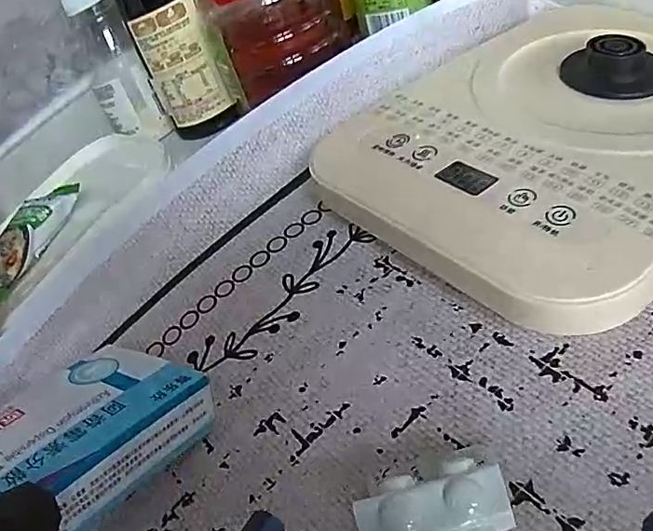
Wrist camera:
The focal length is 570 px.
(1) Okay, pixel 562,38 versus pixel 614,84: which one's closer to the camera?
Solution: Pixel 614,84.
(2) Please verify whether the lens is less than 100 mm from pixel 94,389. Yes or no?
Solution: No.
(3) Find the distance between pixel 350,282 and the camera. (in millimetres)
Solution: Approx. 240 mm.
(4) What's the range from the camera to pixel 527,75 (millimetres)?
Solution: Approx. 266 mm.
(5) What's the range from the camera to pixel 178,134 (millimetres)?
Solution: Approx. 404 mm.
